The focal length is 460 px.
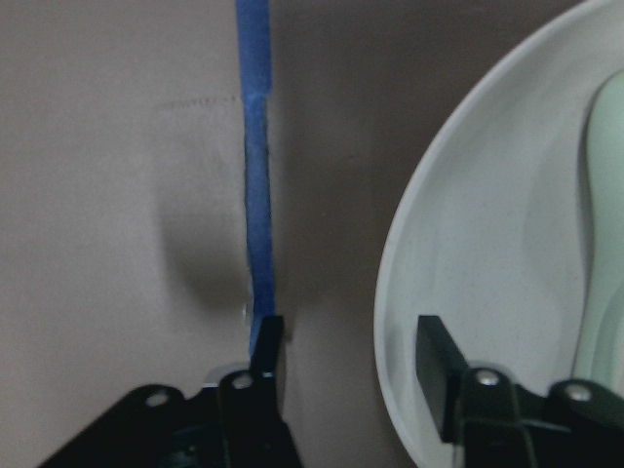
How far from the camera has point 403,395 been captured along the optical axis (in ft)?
0.52

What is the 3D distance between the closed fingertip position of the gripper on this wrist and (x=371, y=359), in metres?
0.03

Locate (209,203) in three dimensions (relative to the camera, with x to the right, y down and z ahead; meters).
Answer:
(-0.038, -0.010, 0.158)

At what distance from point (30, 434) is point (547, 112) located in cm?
22.2

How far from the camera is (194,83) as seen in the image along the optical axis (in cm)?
14.8

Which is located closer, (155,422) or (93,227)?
(155,422)

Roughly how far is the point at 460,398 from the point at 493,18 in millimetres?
122

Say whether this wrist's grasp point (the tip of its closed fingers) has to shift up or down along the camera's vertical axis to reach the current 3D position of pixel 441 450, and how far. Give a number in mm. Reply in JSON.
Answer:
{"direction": "down", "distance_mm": 43}

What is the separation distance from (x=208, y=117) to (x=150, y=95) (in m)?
0.02

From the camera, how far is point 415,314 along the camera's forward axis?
6.24 inches

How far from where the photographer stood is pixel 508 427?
0.09 m

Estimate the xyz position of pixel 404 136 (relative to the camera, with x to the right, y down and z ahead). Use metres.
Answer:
(0.029, -0.033, 0.159)

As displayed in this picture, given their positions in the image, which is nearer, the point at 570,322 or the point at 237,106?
the point at 237,106

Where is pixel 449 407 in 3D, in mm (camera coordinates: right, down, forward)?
(34, 46, 120)

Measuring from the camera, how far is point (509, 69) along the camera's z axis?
0.471 ft

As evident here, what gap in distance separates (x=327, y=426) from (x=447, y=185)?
0.358 feet

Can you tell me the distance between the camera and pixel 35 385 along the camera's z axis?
0.554ft

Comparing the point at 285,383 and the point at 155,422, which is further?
the point at 285,383

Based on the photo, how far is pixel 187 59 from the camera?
5.74 inches

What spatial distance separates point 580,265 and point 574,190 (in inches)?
1.12

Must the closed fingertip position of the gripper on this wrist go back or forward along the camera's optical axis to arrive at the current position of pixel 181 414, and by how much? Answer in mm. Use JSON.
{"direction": "back", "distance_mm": 54}

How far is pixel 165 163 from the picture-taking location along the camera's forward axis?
153 mm

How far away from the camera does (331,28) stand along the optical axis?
0.15 meters

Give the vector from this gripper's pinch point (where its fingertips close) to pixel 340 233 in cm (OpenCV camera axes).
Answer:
(-0.4, -3.8, 0.7)

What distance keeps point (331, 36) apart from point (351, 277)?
8.4cm

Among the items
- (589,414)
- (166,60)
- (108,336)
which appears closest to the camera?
(589,414)

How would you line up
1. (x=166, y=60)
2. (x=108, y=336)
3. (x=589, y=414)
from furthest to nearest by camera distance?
(x=108, y=336) → (x=166, y=60) → (x=589, y=414)
